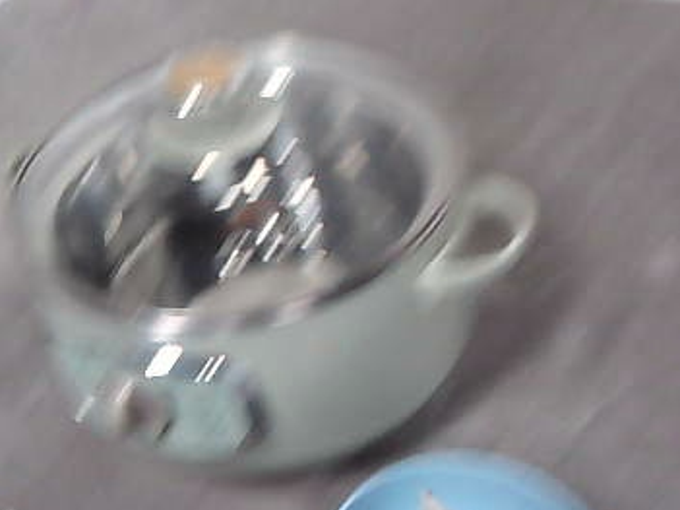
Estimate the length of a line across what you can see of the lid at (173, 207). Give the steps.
Actual size ≈ 21.5 cm
Opposite edges: (38, 261), (425, 107)
Size in pixels = sqrt((425 - 38)^2 + (261 - 107)^2) = 417 px
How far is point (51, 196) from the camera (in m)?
0.491
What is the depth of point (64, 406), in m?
0.552
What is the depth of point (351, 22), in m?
0.790
